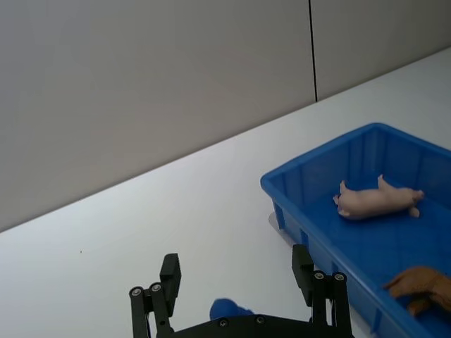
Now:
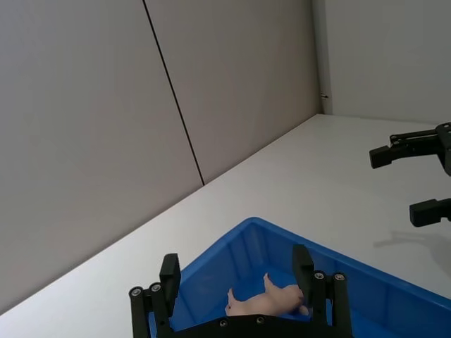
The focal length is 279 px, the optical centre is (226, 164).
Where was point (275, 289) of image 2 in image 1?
[389, 188]
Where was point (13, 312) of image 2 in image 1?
[155, 171]
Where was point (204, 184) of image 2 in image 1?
[316, 100]
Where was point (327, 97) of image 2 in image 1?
out of view
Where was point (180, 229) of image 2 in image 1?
[290, 134]
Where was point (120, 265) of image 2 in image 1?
[235, 154]
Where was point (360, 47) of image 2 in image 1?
out of view
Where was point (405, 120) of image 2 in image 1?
out of view
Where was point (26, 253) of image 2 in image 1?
[165, 129]
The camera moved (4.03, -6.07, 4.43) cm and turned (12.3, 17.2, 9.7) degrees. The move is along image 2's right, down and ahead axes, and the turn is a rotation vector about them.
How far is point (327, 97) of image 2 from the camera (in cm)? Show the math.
Match in image 1: out of view, so can't triangulate
Depth by eye ~ 75.9 cm
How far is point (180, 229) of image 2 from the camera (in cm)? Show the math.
Match in image 1: (290, 134)
Lens distortion: small
With the camera's turn undone = (290, 134) rotated by (-12.3, -17.2, -9.7) degrees = (204, 191)
Parallax in y = 191 - 229 = -38 px
Pixels from centre = 191 - 164 = 27 px
Depth = (focal length * move down - pixels from centre * move ahead) / parallax = (279 * (-6.07) - 27 * 4.43) / (-38) = (-1693.53 - 119.61) / (-38) = -1813.14 / (-38) = 47.7 cm
